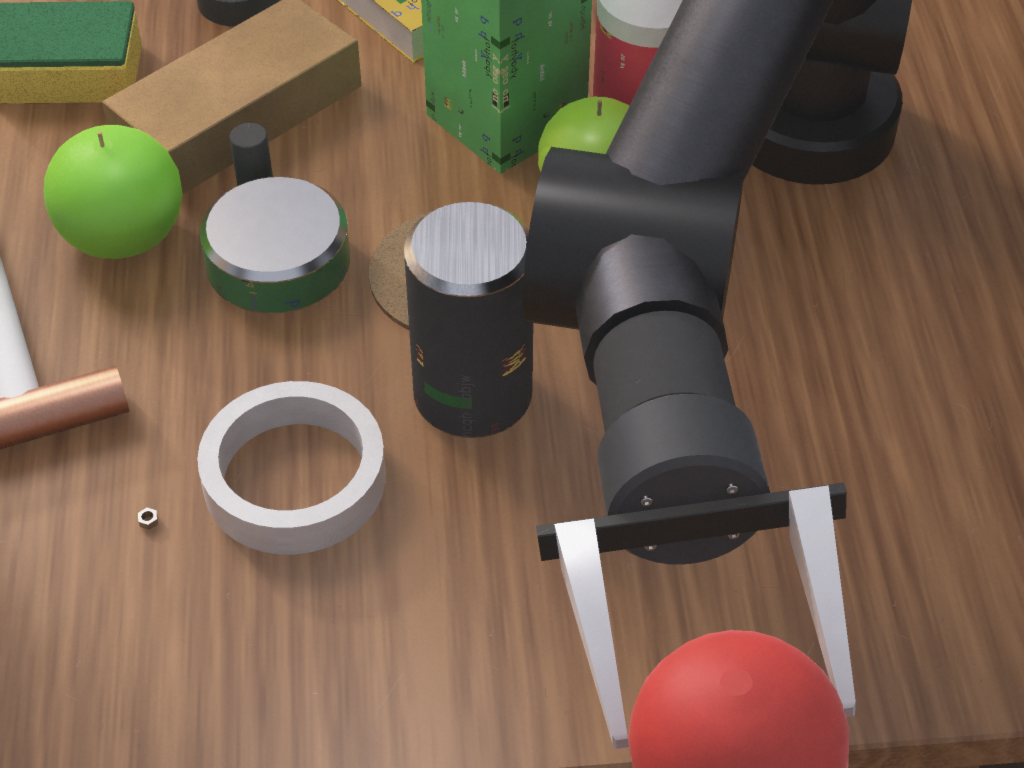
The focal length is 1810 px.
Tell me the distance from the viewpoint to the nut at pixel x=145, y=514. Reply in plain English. It's 37.5 inches away.
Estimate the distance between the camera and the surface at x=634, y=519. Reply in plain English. The camera is 28.1 inches from the surface at x=634, y=519.
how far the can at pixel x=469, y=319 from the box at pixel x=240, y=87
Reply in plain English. The distance is about 11.6 inches.
